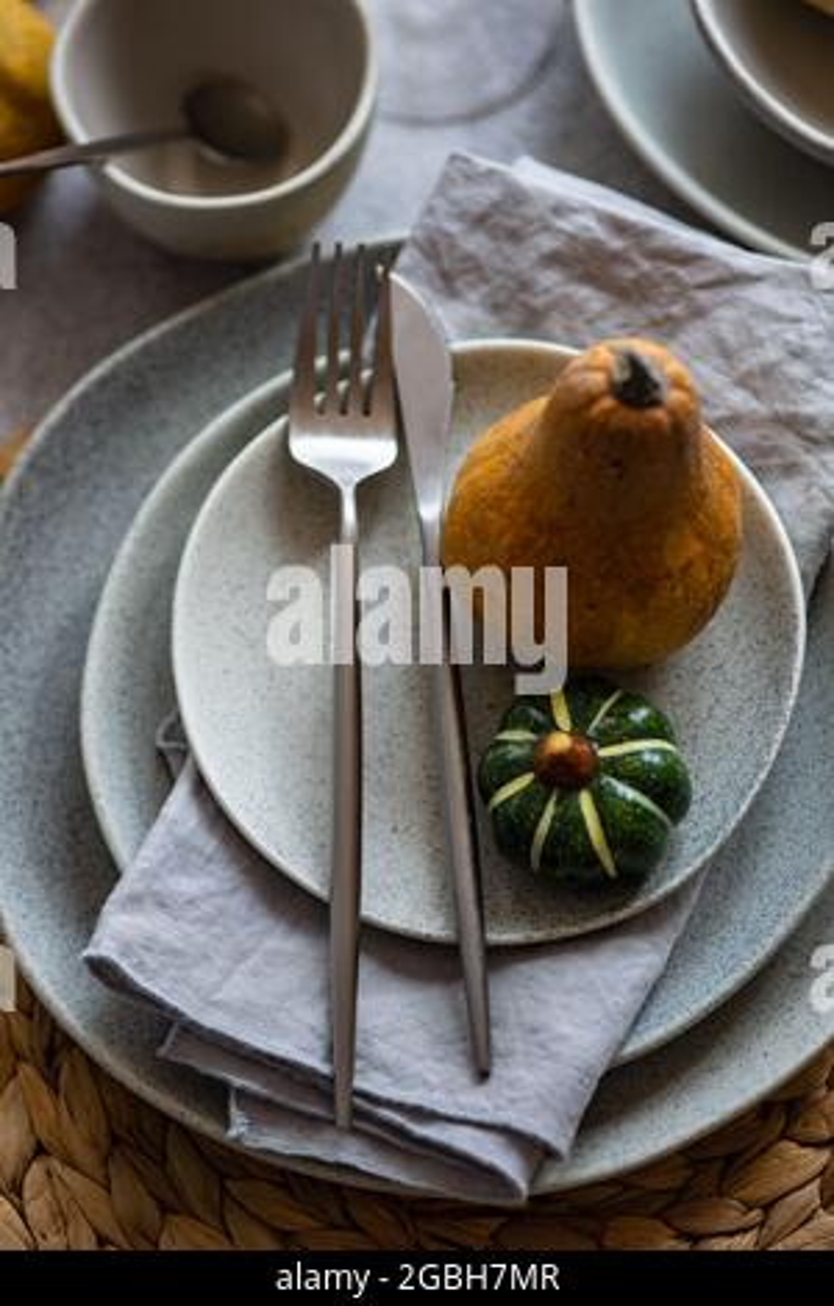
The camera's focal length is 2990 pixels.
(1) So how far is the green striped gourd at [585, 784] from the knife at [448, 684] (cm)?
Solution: 4.8 cm or so.
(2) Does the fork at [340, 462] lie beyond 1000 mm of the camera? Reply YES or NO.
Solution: NO.
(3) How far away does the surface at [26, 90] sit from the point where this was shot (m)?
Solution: The depth is 0.812 m.
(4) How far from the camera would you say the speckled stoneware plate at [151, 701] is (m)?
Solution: The depth is 0.754 m.
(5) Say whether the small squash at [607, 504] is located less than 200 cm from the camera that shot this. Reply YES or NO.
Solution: YES.
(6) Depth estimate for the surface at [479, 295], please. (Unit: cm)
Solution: Roughly 78.4 cm.
